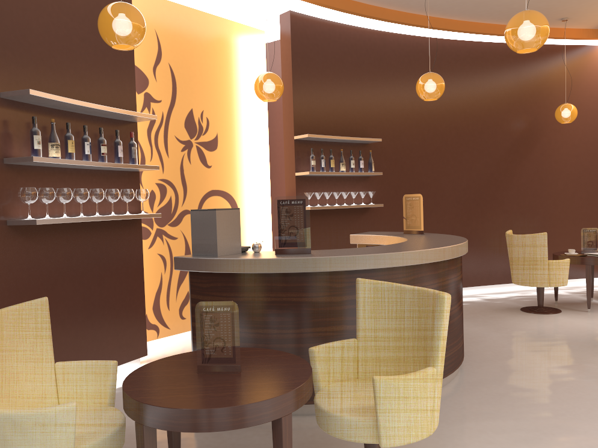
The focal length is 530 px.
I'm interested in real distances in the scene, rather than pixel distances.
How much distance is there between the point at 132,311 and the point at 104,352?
431mm

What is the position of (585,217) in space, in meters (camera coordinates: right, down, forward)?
(4.57, -0.10, 8.50)

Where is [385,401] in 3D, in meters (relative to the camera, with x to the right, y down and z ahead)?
(0.39, 0.79, 2.37)

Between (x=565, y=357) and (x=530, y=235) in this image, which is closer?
(x=565, y=357)

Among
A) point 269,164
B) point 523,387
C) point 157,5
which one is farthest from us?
point 269,164

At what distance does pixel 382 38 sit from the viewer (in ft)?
24.2

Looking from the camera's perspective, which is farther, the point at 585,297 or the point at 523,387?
the point at 585,297

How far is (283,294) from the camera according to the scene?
3615mm

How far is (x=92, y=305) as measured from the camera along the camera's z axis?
14.4 ft

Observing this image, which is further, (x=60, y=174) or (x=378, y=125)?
(x=378, y=125)

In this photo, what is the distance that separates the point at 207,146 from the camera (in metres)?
6.46

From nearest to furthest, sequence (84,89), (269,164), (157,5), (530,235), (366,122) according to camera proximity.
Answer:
(84,89), (157,5), (530,235), (366,122), (269,164)

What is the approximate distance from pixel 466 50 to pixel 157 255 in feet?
17.7

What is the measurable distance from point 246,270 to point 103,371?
117cm

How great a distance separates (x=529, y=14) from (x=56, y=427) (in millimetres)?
3771

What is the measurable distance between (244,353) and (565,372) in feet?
9.76

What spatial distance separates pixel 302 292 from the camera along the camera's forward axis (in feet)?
11.8

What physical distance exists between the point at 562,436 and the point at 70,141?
154 inches

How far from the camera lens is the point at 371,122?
7299 millimetres

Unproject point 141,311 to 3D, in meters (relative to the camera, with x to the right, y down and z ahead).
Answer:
(-1.44, 0.80, 4.87)

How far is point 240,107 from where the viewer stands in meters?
6.88

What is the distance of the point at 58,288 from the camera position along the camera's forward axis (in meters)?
4.07

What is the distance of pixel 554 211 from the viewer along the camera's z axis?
27.6 feet
